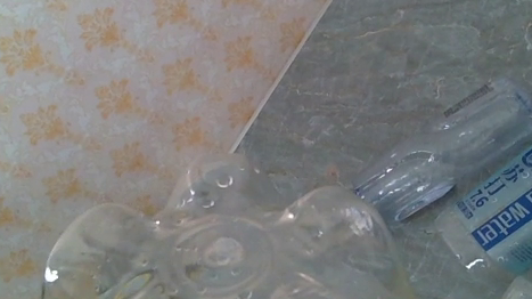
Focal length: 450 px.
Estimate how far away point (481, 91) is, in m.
0.35
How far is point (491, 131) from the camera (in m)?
0.34
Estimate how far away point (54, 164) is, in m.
0.59
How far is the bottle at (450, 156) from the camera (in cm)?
35.4
